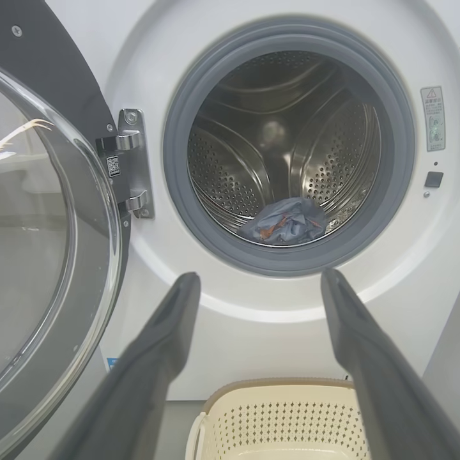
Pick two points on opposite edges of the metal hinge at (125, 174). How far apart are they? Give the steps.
Actual size ≈ 11.3 cm
Edges: (118, 120), (130, 212)
Size in pixels = sqrt((130 - 118)^2 + (212 - 120)^2) = 93 px
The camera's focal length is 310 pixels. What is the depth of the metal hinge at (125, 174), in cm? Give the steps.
Depth = focal length * actual size / size in pixels = 310 * 11.3 / 93 = 37.7 cm
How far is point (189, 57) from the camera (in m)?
0.35
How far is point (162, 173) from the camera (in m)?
0.41
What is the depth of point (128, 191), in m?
0.37
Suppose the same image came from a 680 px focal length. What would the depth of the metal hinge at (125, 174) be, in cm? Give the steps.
Depth = focal length * actual size / size in pixels = 680 * 11.3 / 93 = 82.6 cm
